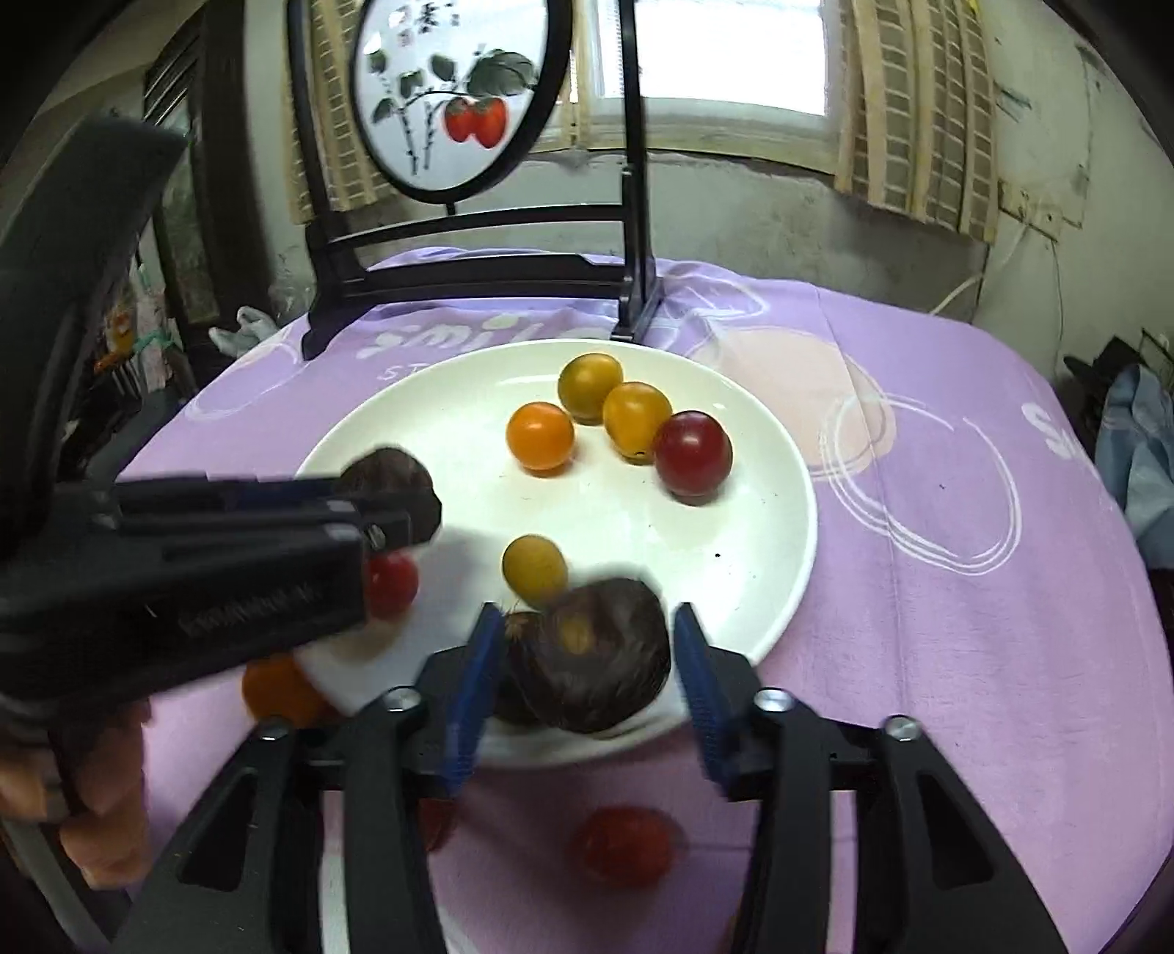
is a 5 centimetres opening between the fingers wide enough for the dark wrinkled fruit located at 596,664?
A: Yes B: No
A
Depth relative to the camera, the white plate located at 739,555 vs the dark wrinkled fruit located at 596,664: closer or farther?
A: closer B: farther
B
